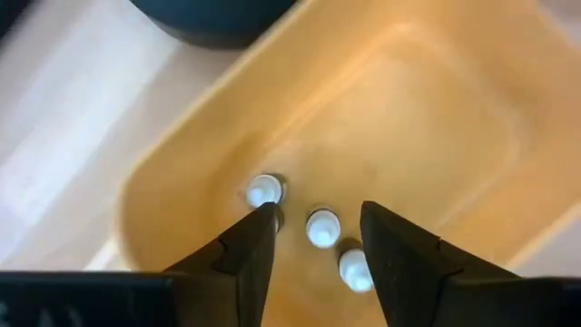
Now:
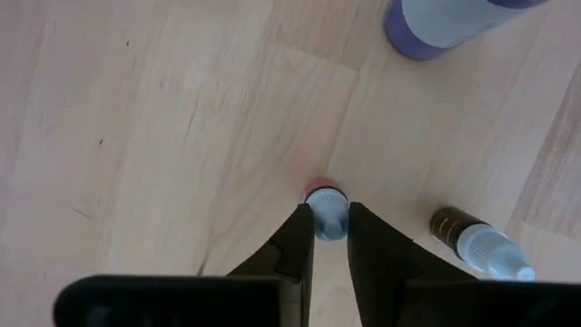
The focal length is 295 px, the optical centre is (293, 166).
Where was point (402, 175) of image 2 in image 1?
out of view
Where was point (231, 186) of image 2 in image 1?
out of view
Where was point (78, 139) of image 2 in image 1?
out of view
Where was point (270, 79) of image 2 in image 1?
out of view
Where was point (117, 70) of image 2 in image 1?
out of view
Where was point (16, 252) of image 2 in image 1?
out of view
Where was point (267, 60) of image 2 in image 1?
out of view
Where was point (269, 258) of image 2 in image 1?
on the gripper
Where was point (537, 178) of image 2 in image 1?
out of view
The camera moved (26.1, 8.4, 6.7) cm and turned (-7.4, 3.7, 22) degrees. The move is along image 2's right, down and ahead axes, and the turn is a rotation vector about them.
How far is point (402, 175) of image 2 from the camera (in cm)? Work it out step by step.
Match in image 1: out of view, so can't triangulate
Estimated depth ≈ 13.8 cm
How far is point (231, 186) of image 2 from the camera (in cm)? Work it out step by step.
Match in image 1: out of view, so can't triangulate
Estimated depth ≈ 13.7 cm
